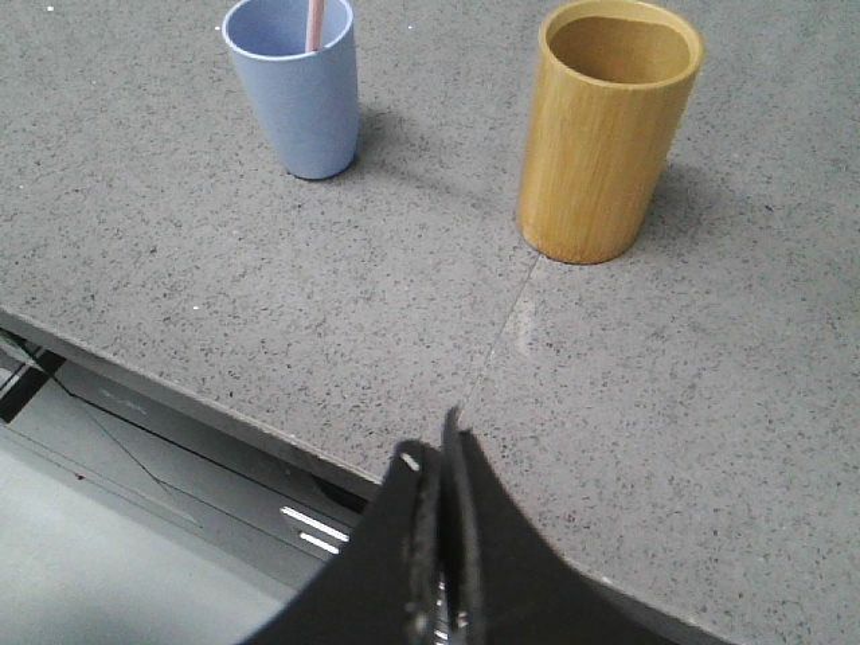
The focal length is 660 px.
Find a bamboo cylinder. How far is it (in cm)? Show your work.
Location: (620, 61)
Edges: (529, 122), (671, 140)
Size in pixels = √((671 - 529)² + (140 - 122)²) = 143 px
Actual size ≈ 7.4 cm
Distance = focal length × actual size / size in pixels = 660 × 7.4 / 143 = 34.2 cm
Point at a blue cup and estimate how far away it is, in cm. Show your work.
Location: (303, 94)
Edges: (246, 90), (356, 86)
Size in pixels = √((356 - 246)² + (90 - 86)²) = 110 px
Actual size ≈ 6.8 cm
Distance = focal length × actual size / size in pixels = 660 × 6.8 / 110 = 40.8 cm
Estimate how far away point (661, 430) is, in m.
0.353
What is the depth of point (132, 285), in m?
0.422
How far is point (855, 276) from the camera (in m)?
0.410
